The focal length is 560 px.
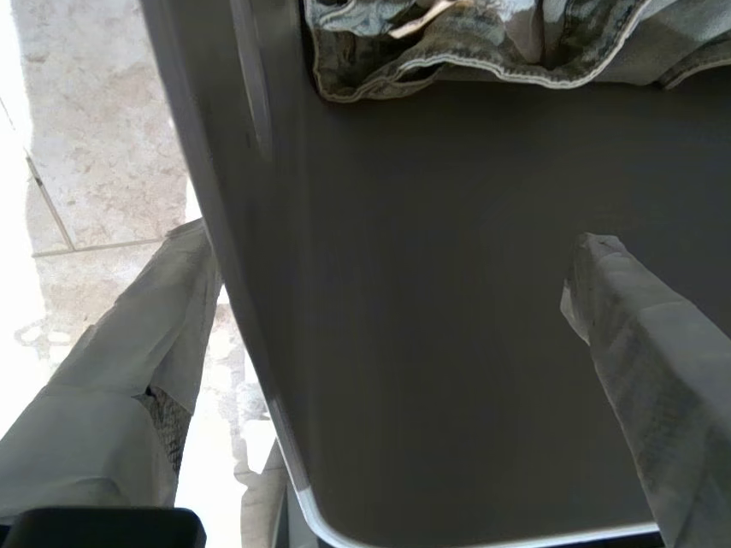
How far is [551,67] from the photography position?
269 mm

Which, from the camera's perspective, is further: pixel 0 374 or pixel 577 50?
pixel 0 374

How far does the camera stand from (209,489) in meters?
0.65

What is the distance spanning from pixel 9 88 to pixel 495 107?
0.31 metres

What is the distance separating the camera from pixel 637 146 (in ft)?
0.68

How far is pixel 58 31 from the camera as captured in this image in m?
0.33

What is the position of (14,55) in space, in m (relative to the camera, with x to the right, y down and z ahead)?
(-0.216, -0.134, 0.329)

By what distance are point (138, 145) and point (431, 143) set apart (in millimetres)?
257

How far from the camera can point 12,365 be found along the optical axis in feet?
1.59

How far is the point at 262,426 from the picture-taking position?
59.1 cm

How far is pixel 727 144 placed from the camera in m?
0.21

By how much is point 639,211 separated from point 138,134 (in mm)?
318

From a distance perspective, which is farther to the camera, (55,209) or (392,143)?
(55,209)

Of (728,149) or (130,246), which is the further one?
(130,246)

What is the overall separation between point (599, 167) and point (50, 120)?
33.8cm

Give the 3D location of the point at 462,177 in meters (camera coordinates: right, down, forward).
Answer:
(0.032, -0.033, 0.189)

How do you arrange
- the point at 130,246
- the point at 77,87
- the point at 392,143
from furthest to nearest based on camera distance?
the point at 130,246 > the point at 77,87 > the point at 392,143

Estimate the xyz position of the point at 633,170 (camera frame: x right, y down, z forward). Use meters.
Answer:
(0.094, -0.037, 0.198)

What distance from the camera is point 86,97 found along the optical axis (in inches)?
13.83

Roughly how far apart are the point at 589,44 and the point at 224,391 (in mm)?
440

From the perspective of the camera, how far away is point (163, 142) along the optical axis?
0.38 meters

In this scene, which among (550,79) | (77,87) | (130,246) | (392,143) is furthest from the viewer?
(130,246)

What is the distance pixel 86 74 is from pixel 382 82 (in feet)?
0.77
